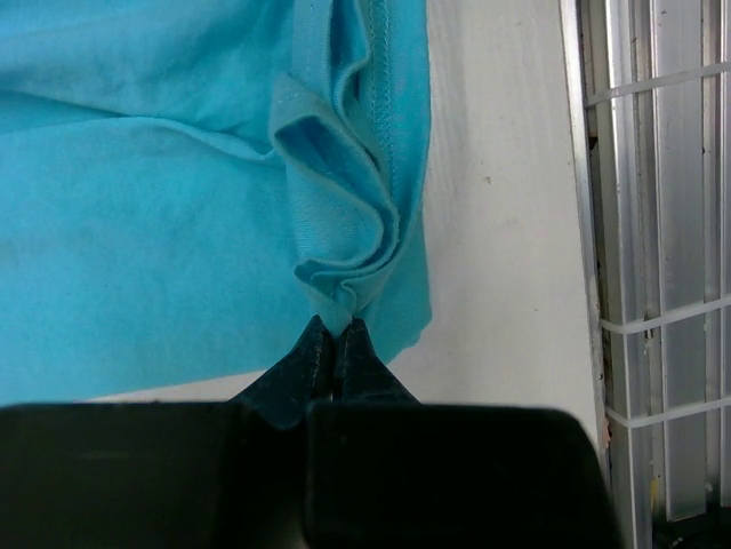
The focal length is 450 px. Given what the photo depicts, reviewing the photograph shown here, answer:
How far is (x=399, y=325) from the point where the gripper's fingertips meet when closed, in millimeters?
36

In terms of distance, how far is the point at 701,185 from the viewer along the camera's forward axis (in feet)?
0.623

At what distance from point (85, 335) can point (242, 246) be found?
0.221 feet

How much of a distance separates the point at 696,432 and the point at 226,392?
223 mm

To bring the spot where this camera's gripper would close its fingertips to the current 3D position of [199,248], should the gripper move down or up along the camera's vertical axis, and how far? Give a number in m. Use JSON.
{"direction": "up", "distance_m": 0.028}

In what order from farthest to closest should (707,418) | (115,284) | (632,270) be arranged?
(707,418)
(632,270)
(115,284)

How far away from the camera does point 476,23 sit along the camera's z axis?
0.535 ft

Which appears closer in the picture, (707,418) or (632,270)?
(632,270)

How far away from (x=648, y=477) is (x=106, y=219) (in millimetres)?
267

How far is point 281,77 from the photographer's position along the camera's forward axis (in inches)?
5.23

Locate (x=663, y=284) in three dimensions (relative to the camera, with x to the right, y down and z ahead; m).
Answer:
(0.137, 0.002, 0.198)

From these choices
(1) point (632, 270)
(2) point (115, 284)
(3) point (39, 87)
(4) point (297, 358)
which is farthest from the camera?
(1) point (632, 270)

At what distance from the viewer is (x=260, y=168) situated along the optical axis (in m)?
0.158

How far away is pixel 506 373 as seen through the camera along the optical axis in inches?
7.67

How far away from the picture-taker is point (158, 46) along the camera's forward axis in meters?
0.135

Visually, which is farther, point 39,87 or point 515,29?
point 515,29

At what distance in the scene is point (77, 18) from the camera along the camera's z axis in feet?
0.435

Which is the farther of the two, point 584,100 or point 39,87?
point 584,100

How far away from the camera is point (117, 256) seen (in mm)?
157

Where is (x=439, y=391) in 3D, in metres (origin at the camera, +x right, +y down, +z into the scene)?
(0.035, 0.048, 0.193)

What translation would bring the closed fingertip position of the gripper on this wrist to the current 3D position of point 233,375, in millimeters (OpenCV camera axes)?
(-43, 21, 27)

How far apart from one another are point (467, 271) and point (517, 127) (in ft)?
0.194

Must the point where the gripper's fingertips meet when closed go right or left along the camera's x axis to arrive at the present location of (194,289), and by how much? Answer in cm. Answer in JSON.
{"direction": "left", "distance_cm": 5.4}

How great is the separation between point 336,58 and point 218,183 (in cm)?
5.8

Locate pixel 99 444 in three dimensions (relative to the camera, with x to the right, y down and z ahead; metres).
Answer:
(-0.019, 0.012, 0.032)

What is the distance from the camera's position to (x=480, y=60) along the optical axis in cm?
16.6
